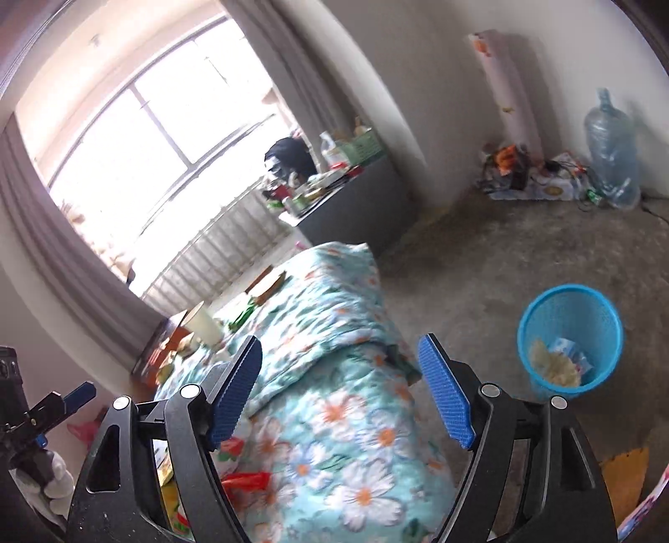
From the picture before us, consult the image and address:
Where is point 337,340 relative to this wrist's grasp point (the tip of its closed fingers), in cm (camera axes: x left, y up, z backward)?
(0.5, -4.3, -17.8)

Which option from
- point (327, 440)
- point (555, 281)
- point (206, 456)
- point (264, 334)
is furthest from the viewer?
point (555, 281)

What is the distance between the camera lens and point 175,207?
2.004m

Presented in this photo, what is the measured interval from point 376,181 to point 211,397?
119.2 centimetres

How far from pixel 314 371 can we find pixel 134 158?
2774 mm

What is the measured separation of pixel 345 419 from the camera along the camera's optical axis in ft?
0.736

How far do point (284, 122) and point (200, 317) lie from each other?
6.810 ft

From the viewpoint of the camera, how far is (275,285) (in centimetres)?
49.1

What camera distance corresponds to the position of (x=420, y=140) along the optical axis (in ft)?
3.407

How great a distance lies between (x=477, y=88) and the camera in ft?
3.323

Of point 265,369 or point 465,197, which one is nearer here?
point 265,369

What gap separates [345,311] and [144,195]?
8.657ft

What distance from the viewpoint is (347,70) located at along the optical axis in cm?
96.3

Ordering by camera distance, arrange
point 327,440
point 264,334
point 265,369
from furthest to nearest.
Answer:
1. point 264,334
2. point 265,369
3. point 327,440

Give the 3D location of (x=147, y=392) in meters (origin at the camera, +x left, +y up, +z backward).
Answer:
(1.238, -0.756, -1.171)

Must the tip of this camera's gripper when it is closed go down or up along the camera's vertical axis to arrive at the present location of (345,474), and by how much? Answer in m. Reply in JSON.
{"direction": "down", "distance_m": 0.139}

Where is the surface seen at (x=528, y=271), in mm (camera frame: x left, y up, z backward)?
(-625, 11, -695)

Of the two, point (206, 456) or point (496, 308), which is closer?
point (206, 456)

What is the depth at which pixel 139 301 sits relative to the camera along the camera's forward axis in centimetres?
120.0

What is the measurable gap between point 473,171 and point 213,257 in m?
2.314

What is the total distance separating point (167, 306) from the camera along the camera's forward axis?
2311 mm

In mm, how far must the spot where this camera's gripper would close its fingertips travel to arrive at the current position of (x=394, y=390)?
149

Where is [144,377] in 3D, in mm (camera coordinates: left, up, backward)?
(942, -495, -895)

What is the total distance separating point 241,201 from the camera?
221.8 centimetres

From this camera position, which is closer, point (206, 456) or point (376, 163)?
point (206, 456)

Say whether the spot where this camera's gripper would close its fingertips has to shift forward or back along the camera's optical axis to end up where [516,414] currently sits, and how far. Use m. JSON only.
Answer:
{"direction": "back", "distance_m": 0.074}

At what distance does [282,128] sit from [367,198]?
1511 mm
